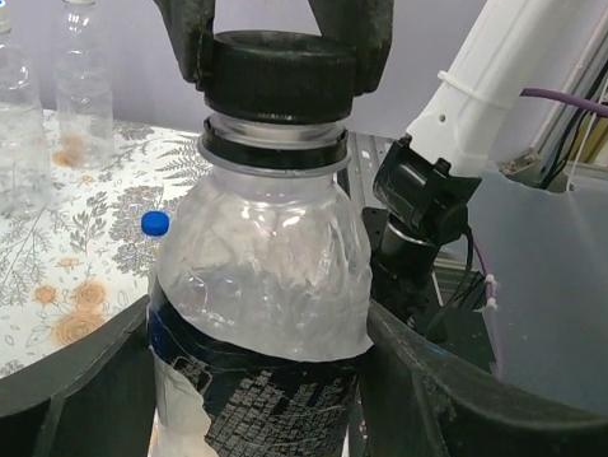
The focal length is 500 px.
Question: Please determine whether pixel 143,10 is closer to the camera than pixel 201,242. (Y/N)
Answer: N

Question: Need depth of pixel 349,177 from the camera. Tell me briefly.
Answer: 68.6 cm, roughly.

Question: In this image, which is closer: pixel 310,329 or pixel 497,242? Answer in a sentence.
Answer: It's pixel 310,329.

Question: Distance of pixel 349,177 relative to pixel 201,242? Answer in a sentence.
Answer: I get 59.4 cm.

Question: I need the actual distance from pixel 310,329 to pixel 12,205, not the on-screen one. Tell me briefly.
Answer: Close to 51.1 cm.

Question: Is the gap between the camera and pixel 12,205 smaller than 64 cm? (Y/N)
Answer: Y

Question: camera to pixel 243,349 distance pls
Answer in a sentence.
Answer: Pixel 243,349 sits about 9.9 cm away.

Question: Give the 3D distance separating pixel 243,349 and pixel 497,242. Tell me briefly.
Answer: About 59.5 cm apart.

